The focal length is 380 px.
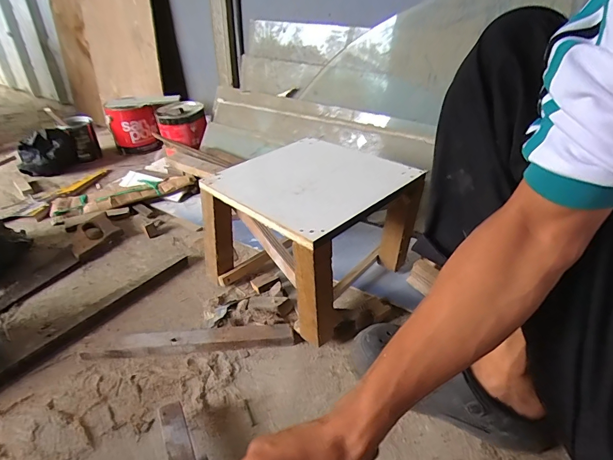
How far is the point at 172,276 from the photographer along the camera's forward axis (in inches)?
30.35

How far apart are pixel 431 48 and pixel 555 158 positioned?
70.2 centimetres

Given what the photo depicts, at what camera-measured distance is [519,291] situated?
0.32 metres

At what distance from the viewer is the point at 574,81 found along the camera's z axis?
260 millimetres

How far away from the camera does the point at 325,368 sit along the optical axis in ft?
1.97

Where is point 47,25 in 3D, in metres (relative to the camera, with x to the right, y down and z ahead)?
(-0.900, -0.713, 1.314)

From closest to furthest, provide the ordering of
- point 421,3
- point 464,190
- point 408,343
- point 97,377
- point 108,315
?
point 408,343, point 464,190, point 97,377, point 108,315, point 421,3

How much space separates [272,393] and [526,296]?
1.284 ft

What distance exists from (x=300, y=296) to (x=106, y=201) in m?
0.63

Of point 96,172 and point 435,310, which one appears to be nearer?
point 435,310

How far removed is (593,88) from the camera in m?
0.25

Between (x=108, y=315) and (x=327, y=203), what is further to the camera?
(x=108, y=315)

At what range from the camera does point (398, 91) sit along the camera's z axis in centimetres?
92.8

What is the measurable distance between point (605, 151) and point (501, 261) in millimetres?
109

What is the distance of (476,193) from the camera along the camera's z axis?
43.2 cm

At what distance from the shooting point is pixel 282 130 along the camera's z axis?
1.08 meters

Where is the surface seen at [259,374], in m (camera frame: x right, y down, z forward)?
(-0.074, 0.225, 0.588)

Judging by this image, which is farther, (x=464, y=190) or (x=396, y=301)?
(x=396, y=301)

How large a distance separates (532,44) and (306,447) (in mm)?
401

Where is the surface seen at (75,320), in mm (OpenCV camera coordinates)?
(-399, 157, 654)

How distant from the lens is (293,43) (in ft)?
3.60

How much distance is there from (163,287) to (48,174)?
2.081ft

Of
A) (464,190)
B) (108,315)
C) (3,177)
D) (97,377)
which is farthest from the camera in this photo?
(3,177)
